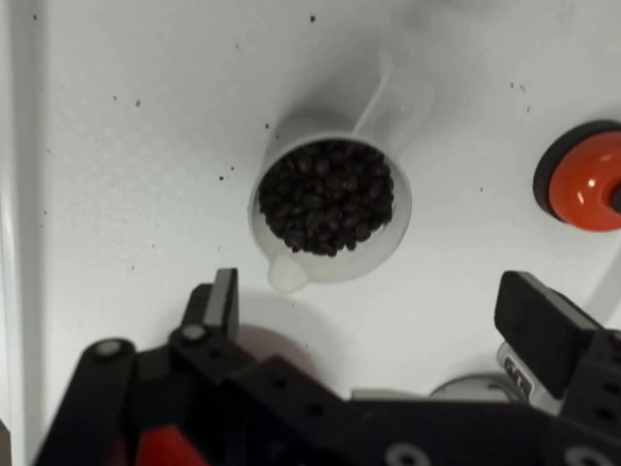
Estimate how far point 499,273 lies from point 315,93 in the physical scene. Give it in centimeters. Best guess: 20.0 cm.
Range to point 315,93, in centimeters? I'd say 30.2 cm.
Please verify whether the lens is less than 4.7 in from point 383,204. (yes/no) no
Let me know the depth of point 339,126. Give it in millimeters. Depth: 314 mm.
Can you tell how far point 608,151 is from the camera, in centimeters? Approximately 30.2 cm.
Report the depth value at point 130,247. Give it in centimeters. Approximately 34.5 cm.
